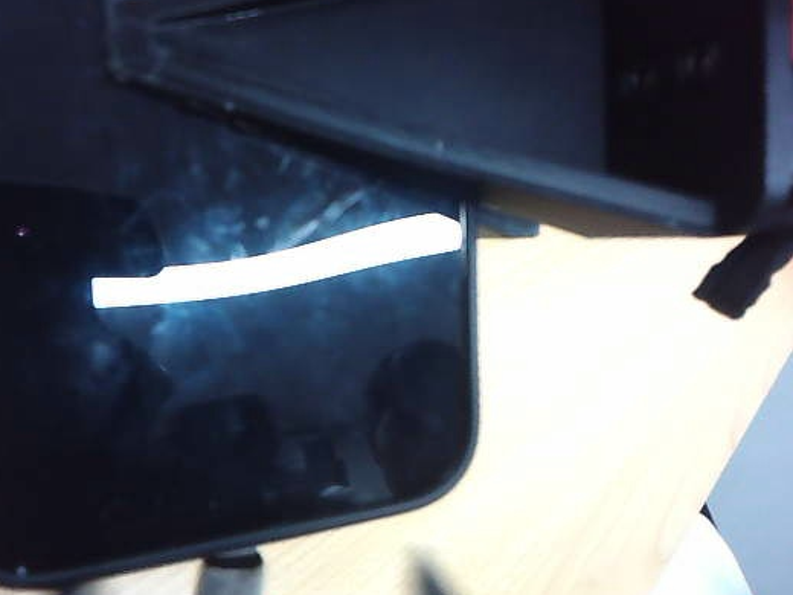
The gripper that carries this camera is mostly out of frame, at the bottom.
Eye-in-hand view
Q: Sideways, where's the phone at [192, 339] compared to the fingertips?
A: 0.008 metres left.
Q: Up or down from the gripper's aim in the wrist cam: how far to the phone?
1) 0.029 metres up 2) 0.029 metres down
A: 1) 0.029 metres up
